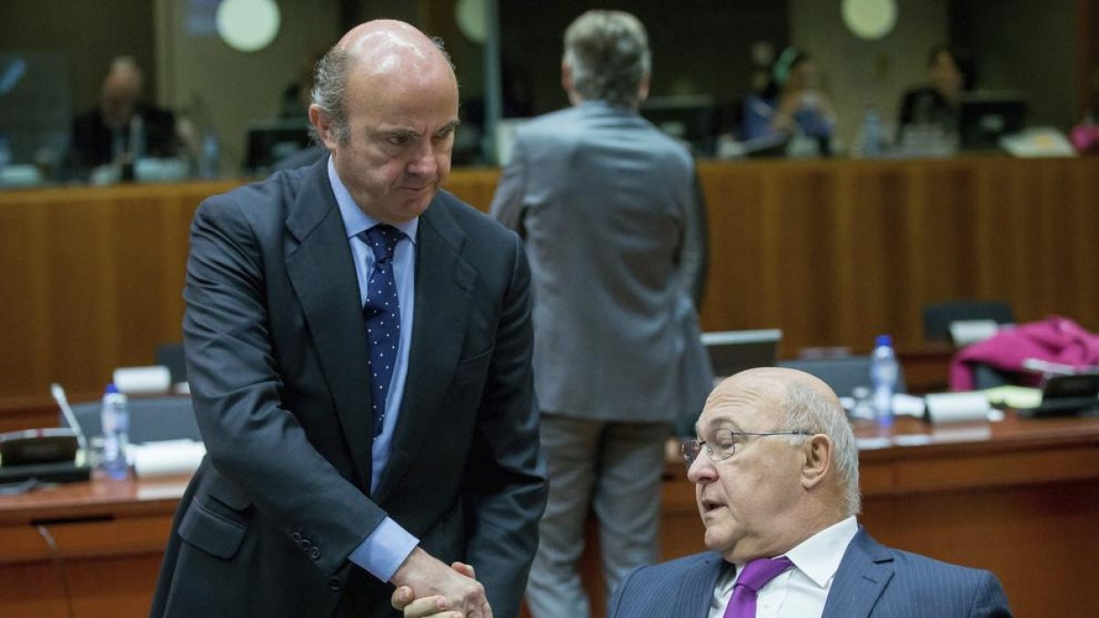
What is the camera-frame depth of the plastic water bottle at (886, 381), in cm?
485.9
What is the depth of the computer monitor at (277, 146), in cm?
798.4
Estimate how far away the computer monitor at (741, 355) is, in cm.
483.6
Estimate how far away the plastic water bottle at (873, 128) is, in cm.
858.6
